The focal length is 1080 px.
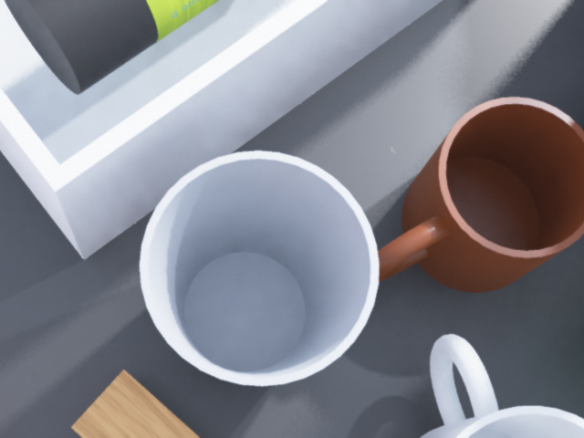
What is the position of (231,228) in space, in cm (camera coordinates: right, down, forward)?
(-2.7, 0.4, 48.4)

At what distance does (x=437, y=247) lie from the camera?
489 mm

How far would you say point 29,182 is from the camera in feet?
1.596

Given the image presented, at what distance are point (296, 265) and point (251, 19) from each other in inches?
5.22

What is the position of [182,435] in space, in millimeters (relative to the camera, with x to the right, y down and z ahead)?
(-47, 93, 464)

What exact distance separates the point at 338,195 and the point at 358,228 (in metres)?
0.015

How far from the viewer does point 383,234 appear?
53.0 cm

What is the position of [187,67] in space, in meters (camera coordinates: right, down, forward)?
(-0.052, -0.076, 0.538)

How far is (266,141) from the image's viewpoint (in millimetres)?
536

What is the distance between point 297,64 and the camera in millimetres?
476

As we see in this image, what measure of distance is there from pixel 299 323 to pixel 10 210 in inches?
5.85

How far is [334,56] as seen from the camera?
50.9 cm

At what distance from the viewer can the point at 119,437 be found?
1.512ft

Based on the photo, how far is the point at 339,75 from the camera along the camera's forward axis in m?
0.548

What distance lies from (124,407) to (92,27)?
0.162 metres

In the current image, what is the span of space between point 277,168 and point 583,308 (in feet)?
0.633

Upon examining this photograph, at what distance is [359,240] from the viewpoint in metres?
0.422
